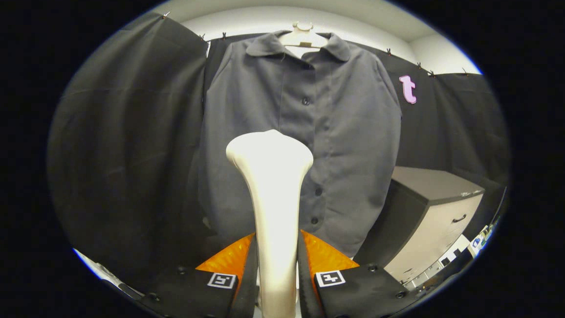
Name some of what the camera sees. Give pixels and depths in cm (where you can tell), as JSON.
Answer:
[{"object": "white garment steamer", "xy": [273, 205], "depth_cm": 12.5}, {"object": "grey buttoned shirt", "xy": [323, 132], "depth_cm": 32.0}, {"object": "pale hanger", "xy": [303, 37]}]

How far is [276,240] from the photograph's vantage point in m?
0.108

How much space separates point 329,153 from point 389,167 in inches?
5.82

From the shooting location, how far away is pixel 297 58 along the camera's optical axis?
293mm

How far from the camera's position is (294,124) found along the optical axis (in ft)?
1.054

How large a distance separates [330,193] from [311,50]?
0.396m

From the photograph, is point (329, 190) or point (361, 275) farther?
point (329, 190)

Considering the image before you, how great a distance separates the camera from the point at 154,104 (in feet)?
1.938

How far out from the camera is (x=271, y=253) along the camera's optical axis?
0.334ft

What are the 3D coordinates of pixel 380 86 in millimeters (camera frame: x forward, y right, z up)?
(307, 248, 214)

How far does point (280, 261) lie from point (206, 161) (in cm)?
27.7

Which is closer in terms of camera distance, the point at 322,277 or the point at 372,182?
the point at 322,277

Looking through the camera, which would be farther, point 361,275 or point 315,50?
point 315,50

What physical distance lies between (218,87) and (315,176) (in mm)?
304

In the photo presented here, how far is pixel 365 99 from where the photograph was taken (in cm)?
31.2

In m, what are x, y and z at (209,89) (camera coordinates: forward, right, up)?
(0.294, -0.157, 0.177)

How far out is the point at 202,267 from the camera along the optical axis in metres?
0.068

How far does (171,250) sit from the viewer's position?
2.121ft
